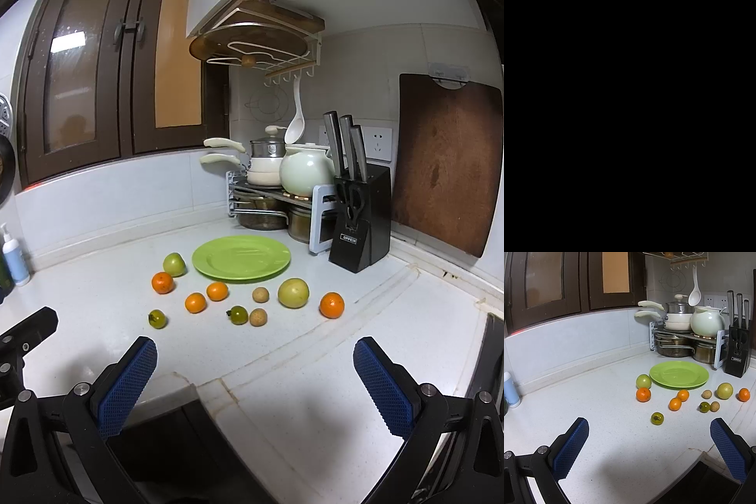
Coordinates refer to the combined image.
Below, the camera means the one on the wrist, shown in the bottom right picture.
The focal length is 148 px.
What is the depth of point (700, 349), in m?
0.640
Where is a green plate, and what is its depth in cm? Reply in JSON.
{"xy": [678, 374], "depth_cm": 55.2}
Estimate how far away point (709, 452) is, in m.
0.247
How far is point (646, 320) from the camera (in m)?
0.765
